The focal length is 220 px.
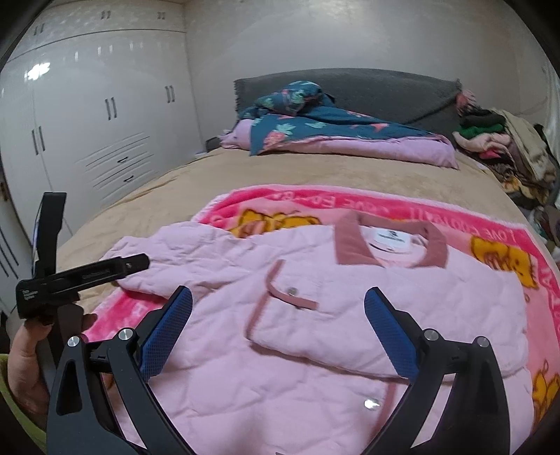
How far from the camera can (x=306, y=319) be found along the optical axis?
233mm

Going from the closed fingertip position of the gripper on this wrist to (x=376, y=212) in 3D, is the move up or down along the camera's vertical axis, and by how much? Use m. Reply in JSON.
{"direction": "up", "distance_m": 0.080}

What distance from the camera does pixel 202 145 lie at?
2647 millimetres

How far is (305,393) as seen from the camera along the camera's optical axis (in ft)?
0.585

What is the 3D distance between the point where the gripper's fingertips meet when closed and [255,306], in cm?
14.5

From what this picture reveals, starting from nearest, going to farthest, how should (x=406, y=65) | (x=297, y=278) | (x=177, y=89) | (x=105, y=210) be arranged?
(x=297, y=278) < (x=105, y=210) < (x=406, y=65) < (x=177, y=89)

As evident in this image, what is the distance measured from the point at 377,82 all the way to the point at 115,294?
2095 millimetres

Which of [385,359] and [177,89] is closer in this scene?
[385,359]

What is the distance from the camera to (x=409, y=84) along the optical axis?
1258 millimetres

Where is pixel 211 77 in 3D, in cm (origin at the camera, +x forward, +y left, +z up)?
(201.4, 81.7, 182.8)

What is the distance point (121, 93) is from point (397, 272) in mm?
2445

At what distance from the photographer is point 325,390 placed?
0.178 m

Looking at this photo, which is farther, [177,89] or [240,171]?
[177,89]

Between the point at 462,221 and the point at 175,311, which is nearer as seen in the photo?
the point at 175,311

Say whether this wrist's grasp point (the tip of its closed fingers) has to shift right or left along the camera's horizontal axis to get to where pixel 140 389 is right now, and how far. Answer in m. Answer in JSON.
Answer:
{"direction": "left", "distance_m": 0.042}

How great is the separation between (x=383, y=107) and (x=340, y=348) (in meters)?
1.860

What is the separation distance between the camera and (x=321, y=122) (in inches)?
45.76

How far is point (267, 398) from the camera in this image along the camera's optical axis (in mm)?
176

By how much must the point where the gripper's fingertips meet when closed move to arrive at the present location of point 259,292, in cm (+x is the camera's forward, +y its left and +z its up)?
(16.7, 2.9, -5.3)

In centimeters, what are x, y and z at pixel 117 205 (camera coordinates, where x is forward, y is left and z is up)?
(86.6, 82.4, 12.1)

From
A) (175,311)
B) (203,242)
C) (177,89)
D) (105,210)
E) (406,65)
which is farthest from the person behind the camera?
(177,89)

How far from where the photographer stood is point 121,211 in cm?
79.8

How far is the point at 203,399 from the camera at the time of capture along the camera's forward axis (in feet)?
0.546

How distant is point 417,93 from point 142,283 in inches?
81.99

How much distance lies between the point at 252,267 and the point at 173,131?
249.2 centimetres

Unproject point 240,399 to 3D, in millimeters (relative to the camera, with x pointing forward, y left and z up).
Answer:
(174, 41, -183)

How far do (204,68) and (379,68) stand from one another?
6.499 ft
